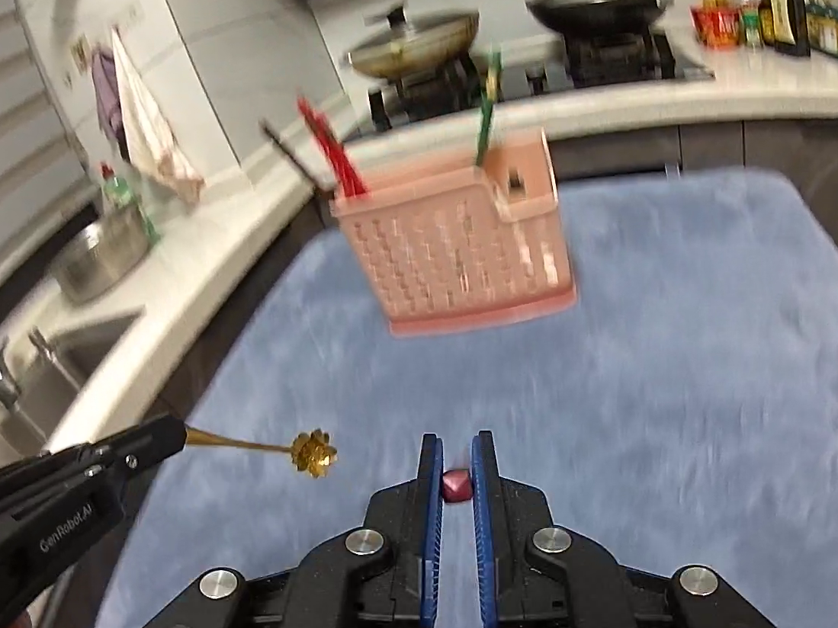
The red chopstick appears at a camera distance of 16 in.
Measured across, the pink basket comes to 7 in.
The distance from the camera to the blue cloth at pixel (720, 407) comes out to 12 in.
